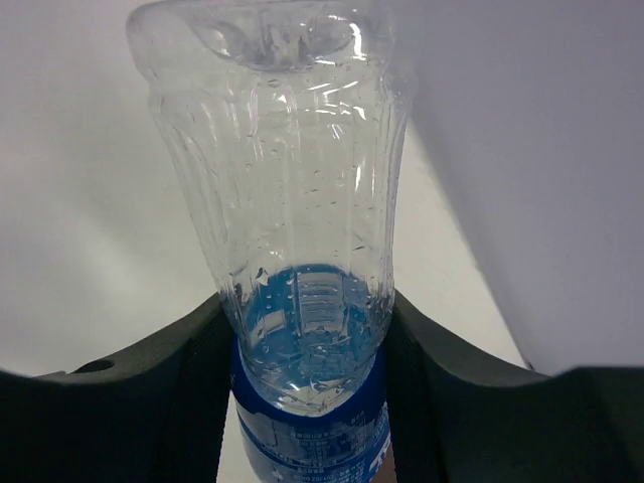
Which is nearer in depth, the spot at pixel (230,368) or the spot at pixel (430,229)?
The spot at pixel (230,368).
How far away does the spot at pixel (610,317) sit from the point where this was shot? A rough figure will do.
27 in.
Give me the range from the camera to the spot at pixel (581,244). A rough figure will do.
23 in.
Which one is farther, camera-wise: the spot at pixel (147,84) or the spot at pixel (101,450)?
The spot at pixel (147,84).
Distance of the spot at pixel (581,244) relative to the spot at pixel (93,25)? A rough figure will do.
26 in.
